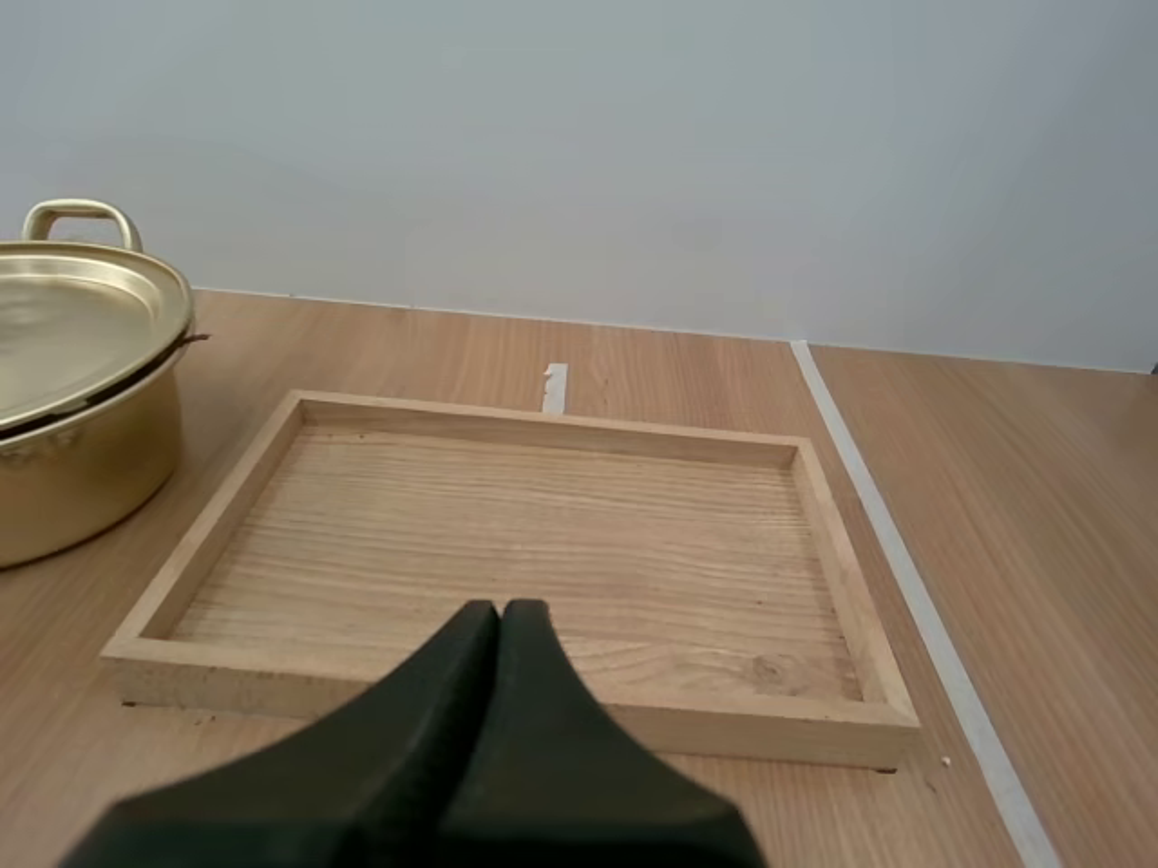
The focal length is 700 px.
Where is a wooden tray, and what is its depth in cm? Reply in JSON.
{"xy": [545, 429], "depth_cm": 34.6}
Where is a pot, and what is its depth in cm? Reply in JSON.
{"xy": [82, 425], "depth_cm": 25.2}
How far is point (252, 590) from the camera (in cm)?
26.3
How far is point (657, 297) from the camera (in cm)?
47.4
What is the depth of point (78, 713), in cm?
22.6
